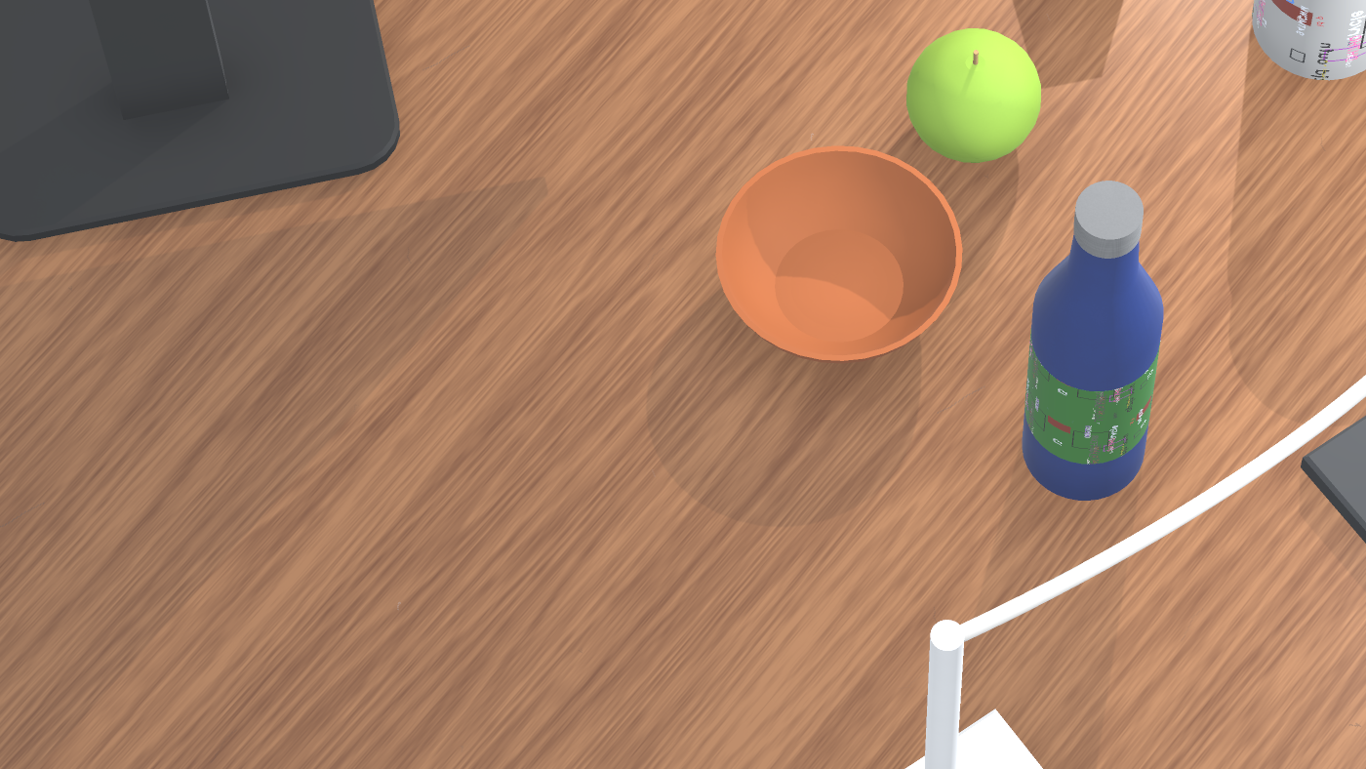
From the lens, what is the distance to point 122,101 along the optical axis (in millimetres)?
2168

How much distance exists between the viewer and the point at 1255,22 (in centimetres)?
218.2

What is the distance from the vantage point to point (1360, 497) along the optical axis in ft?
6.75

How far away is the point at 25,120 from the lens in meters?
2.19

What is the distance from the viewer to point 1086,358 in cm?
195.1

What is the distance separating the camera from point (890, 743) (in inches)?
79.57

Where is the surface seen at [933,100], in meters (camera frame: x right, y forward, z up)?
(0.124, 2.123, 0.141)

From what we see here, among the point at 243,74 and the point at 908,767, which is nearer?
the point at 908,767

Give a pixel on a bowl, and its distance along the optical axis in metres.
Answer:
(839, 254), 2.140 metres

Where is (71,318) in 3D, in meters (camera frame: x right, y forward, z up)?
(-0.306, 2.142, 0.033)

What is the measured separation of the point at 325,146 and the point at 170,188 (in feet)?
0.27

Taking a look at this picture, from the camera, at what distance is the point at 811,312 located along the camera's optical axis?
2125mm

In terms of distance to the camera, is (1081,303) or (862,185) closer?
(1081,303)

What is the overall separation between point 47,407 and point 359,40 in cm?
25.3

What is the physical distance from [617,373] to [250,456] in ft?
0.61

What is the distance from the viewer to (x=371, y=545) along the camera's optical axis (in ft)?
6.82

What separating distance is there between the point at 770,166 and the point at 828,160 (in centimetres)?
3.0

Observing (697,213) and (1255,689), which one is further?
(697,213)
